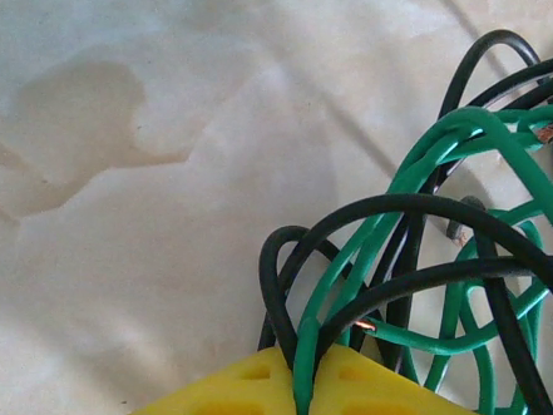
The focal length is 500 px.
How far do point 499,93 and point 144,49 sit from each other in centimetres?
8.6

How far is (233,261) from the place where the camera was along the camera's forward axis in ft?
0.348

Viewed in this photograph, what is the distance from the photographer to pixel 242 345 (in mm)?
104

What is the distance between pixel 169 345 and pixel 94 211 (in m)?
0.031

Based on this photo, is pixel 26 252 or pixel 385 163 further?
pixel 385 163

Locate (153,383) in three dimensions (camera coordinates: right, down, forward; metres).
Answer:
(-0.024, 0.035, 0.099)

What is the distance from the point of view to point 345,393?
7.5cm

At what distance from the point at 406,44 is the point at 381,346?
0.075 metres

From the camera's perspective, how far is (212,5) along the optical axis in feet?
0.368

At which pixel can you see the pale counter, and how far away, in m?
(94, 80), 0.104 m

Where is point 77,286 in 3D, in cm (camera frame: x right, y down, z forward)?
(-3.9, 1.5, 9.8)

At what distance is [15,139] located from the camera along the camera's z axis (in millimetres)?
98

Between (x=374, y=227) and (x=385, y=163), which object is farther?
(x=385, y=163)

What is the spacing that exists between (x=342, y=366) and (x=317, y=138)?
0.173 feet

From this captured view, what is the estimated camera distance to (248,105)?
0.365 ft

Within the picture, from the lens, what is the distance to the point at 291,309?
0.353 ft

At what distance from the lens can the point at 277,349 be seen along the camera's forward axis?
92mm
